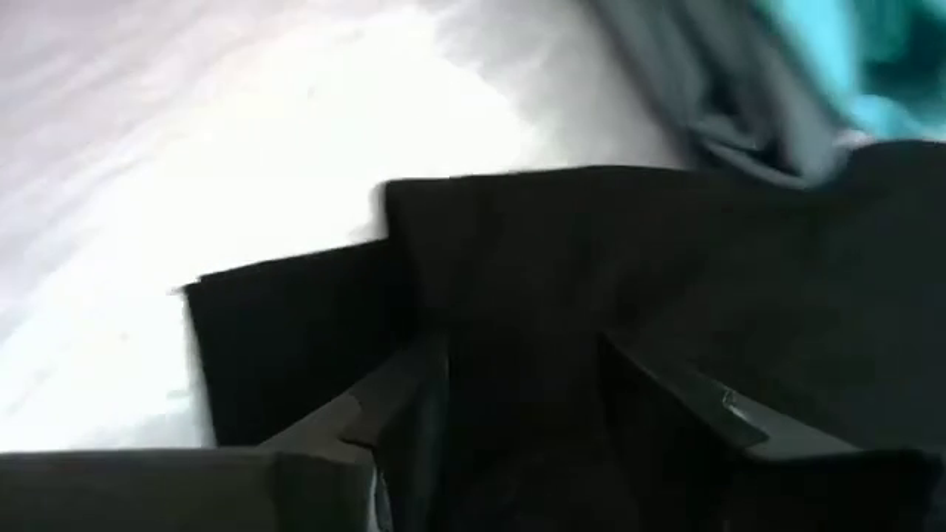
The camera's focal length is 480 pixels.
how far to the turquoise fabric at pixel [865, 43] from the fingertips
In cm, please. Answer: 14.3
